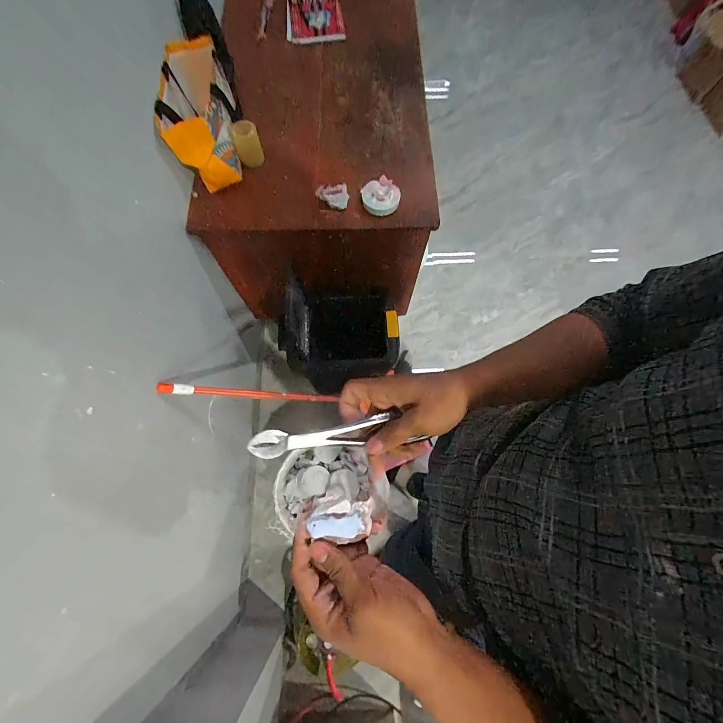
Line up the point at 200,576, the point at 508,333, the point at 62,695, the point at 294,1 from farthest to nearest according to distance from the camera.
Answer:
the point at 508,333, the point at 294,1, the point at 200,576, the point at 62,695

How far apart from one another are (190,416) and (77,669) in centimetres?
49.1

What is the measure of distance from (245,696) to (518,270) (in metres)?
1.780

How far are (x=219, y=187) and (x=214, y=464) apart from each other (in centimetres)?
75.3

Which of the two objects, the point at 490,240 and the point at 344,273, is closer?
the point at 344,273

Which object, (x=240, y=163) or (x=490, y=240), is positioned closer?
(x=240, y=163)

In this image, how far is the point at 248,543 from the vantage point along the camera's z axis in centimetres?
114.4

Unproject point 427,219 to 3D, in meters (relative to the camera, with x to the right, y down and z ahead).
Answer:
(0.170, -0.366, 0.873)

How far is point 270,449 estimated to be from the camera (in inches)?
12.92

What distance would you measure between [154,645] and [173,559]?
16.2cm

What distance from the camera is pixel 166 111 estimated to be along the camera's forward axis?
2.471 ft

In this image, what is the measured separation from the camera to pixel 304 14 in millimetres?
1094

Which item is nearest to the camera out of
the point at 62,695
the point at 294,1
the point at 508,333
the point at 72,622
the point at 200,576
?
the point at 62,695

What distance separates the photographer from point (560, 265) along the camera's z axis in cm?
157.1

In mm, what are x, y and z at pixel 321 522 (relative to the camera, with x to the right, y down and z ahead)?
(-36, 142, 299)

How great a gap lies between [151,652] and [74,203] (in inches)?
35.34

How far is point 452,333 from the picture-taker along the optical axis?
153.1 cm

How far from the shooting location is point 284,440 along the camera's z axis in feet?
1.092

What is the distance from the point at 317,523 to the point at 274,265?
2.963 feet

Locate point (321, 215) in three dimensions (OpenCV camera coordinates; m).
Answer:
(-0.103, -0.380, 0.882)

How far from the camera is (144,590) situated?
2.250ft

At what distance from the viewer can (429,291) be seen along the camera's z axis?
150.4 centimetres

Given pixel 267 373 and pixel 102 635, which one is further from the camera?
pixel 267 373
